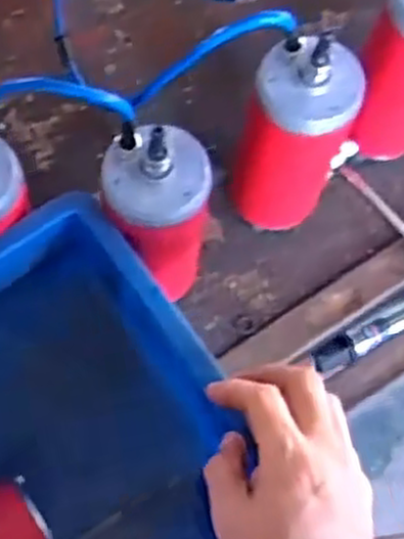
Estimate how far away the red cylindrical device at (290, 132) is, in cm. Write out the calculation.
Edges: (322, 33), (275, 231)
Actual size ~ 16.0 cm
Size in the image = sqrt((322 - 275)**2 + (231 - 33)**2) = 204 px
Focal length ~ 770 px
Distance = focal length * actual size / size in the image = 770 * 16.0 / 204 = 60.4 cm
